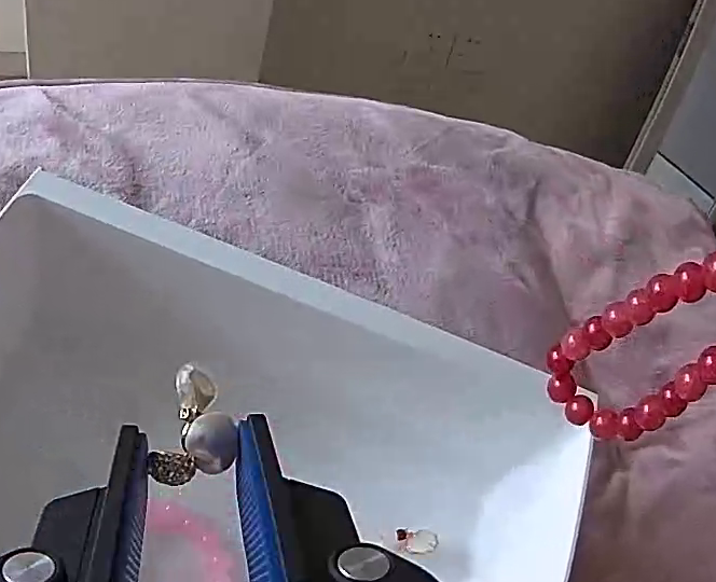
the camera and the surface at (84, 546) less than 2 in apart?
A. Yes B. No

B

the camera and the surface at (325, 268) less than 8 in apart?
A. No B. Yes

A

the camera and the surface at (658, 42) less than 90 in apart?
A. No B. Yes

B

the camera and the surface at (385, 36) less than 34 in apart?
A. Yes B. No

B

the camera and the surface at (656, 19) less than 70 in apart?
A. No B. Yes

B

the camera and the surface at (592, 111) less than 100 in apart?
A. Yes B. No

A

